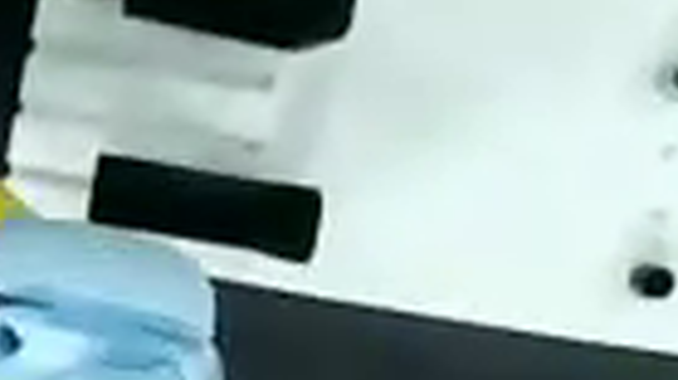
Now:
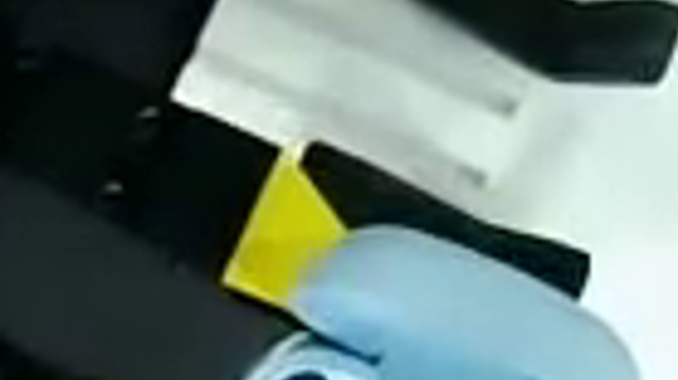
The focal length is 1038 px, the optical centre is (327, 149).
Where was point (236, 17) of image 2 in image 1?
[43, 70]
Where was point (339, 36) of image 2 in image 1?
[122, 64]
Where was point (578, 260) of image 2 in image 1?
[312, 197]
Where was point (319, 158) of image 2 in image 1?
[104, 164]
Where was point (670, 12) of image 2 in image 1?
out of view
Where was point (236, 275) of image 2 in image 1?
out of view
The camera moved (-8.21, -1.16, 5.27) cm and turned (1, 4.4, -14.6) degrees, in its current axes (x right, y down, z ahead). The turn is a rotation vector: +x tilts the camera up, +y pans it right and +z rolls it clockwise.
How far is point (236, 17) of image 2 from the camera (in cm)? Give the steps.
Same point in image 1: (43, 70)
Lens distortion: too large to triangulate
Depth by eye: about 25.7 cm
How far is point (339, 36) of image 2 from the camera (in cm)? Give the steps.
Same point in image 1: (122, 64)
Lens distortion: small
With the camera's turn undone = (122, 64) rotated by (-1, -4.4, 14.6) degrees = (65, 21)
Shift in x = 65 - 339 = -274 px
Pixels from centre = 65 - 327 = -262 px
Depth = (focal length * move right - pixels from centre * move ahead) / shift = (1038 * (-8.21) - (-262) * 5.27) / (-274) = (-8521.98 - (-1380.74)) / (-274) = -7141.24 / (-274) = 26.1 cm
